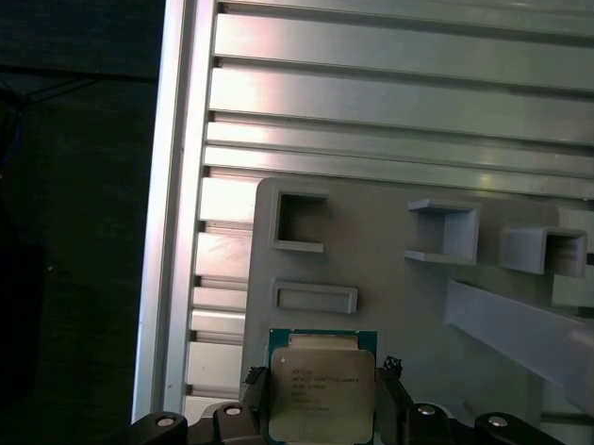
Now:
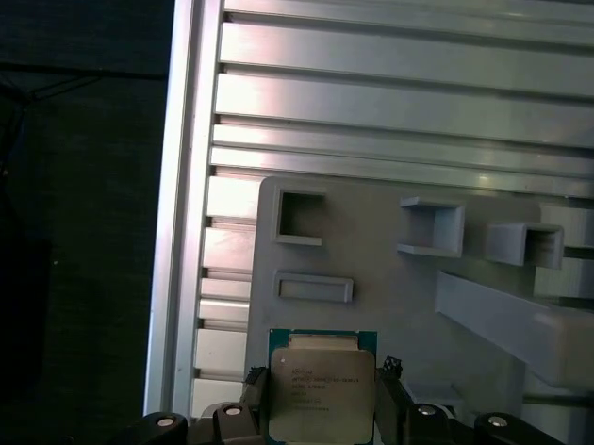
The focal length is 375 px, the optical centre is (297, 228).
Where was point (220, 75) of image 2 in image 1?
[214, 70]
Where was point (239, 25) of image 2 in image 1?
[235, 17]
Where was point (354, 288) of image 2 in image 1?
[358, 299]
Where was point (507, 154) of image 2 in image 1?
[521, 153]
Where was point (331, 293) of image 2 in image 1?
[333, 303]
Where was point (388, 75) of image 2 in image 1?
[394, 70]
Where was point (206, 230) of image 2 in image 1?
[200, 235]
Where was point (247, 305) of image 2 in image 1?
[243, 317]
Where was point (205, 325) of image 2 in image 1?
[197, 338]
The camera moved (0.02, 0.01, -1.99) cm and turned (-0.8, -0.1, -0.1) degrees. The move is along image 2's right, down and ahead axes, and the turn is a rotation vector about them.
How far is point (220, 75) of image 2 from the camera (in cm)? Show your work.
Same point in image 1: (214, 70)
Lens distortion: small
Corrected for the turn = (214, 70) rotated by (0.8, 0.1, 0.1) degrees = (214, 64)
Disparity in y = 64 - 75 = -11 px
Pixels from centre = 64 - 228 = -164 px
Depth = (focal length · move down - pixels from centre · move ahead) / disparity = (375 · 0.01 - (-164) · (-1.99)) / (-11) = (3.75 - 326.36) / (-11) = -322.61 / (-11) = 29.3 cm
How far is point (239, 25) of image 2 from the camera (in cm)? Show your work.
Same point in image 1: (235, 17)
Lens distortion: small
Corrected for the turn = (235, 17) rotated by (0.8, 0.1, 0.1) degrees = (236, 10)
Disparity in y = 10 - 25 = -15 px
Pixels from centre = 10 - 228 = -218 px
Depth = (focal length · move down - pixels from centre · move ahead) / disparity = (375 · 0.01 - (-218) · (-1.99)) / (-15) = (3.75 - 433.82) / (-15) = -430.07 / (-15) = 28.7 cm
